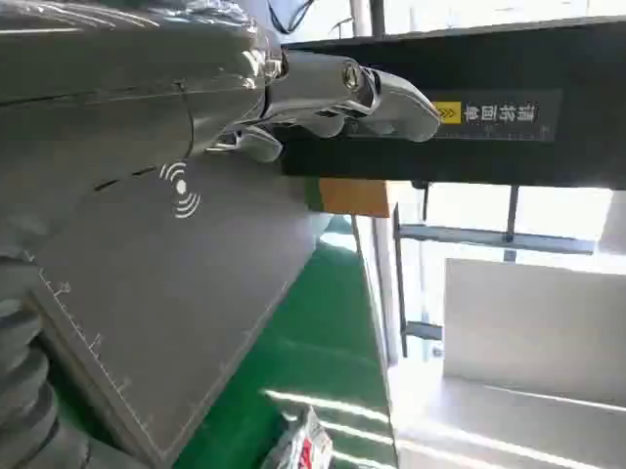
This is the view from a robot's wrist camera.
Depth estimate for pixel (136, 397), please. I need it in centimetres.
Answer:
About 33.0 centimetres.
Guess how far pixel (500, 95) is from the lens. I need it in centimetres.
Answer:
Pixel (500, 95) sits about 34.4 centimetres away.
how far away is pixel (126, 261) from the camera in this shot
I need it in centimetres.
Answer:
I'd estimate 31.3 centimetres.
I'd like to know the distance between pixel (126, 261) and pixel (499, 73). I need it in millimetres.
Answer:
roughly 326 millimetres
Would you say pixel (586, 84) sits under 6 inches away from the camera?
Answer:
No
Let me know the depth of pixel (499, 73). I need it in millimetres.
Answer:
I'd estimate 337 millimetres.
